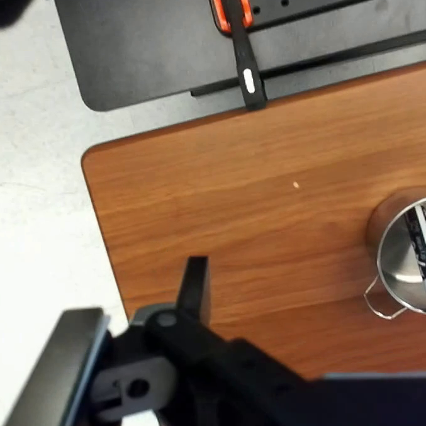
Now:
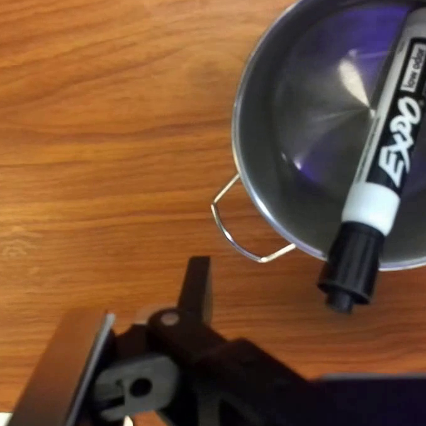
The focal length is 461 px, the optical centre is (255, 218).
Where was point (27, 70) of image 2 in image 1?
[224, 234]
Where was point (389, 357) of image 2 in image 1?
out of view
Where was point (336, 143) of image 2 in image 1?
[400, 254]
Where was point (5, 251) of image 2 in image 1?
hidden
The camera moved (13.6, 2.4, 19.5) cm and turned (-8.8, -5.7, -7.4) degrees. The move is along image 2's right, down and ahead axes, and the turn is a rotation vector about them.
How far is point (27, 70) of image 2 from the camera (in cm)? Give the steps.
In image 1: (224, 234)
Lens distortion: small
With the camera's turn undone = (224, 234) rotated by (8.8, 5.7, 7.4) degrees = (273, 162)
Parallax in x = 273 - 27 = 246 px
Pixels from centre = 273 - 255 = 18 px
Depth = (focal length * move right - pixels from centre * move ahead) / parallax = (461 * 13.6 - 18 * 19.5) / 246 = (6269.6 - 351) / 246 = 5918.6 / 246 = 24.1 cm
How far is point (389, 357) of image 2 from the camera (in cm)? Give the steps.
In image 1: out of view, so can't triangulate
Depth by eye ~ 24.9 cm
